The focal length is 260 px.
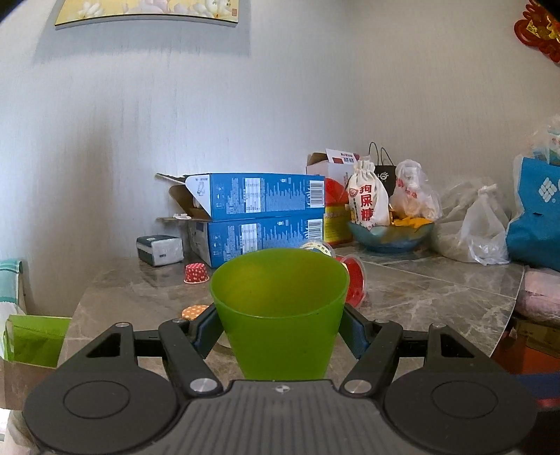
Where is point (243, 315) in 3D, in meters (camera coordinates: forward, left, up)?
(0.106, 0.015, -0.029)

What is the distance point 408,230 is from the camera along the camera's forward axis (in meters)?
0.574

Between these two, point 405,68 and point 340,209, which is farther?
point 405,68

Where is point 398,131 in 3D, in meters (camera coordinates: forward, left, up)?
(1.000, -0.528, 0.518)

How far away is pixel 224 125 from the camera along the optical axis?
78.6 centimetres

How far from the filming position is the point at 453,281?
0.404m

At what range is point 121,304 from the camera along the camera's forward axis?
0.367 m

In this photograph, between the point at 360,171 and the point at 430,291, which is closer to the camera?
the point at 430,291

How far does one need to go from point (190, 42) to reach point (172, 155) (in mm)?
434

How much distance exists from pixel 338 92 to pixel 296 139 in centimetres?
36.9

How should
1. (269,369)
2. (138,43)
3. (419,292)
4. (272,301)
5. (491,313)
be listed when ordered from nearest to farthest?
(269,369), (272,301), (491,313), (419,292), (138,43)

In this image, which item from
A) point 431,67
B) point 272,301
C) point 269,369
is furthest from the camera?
point 431,67

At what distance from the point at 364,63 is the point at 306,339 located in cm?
142.4

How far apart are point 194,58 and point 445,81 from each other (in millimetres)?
972

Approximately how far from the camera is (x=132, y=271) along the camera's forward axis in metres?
0.562

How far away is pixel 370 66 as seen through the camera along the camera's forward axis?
102.6 centimetres

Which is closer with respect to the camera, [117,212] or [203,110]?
[117,212]

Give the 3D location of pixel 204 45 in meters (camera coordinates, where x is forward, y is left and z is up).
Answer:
(0.687, 0.263, 0.707)

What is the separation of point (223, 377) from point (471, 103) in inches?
44.82

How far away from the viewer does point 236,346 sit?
0.124 metres

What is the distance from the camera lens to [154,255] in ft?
1.932

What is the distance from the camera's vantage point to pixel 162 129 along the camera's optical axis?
68.4cm

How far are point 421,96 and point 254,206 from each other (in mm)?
907
